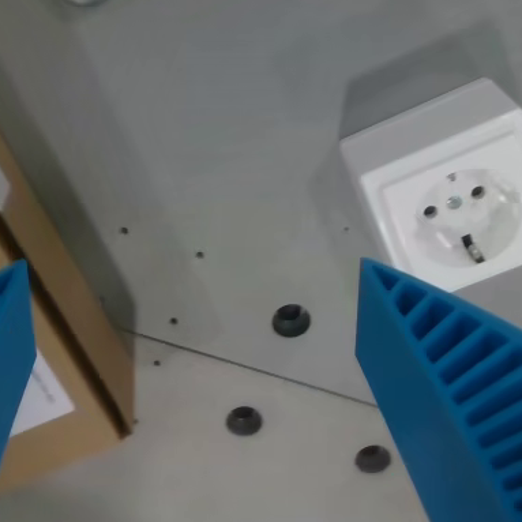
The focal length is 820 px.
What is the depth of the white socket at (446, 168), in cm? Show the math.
Physical size ≈ 7.4 cm
Edge pixels: (422, 106), (489, 277)
Size in the image = √((489 - 422)² + (277 - 106)²) = 184 px
Depth = focal length × physical size / size in the image = 820 × 7.4 / 184 = 33.0 cm
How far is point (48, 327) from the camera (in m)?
0.322
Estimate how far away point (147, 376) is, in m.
0.403
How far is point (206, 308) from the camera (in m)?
0.386
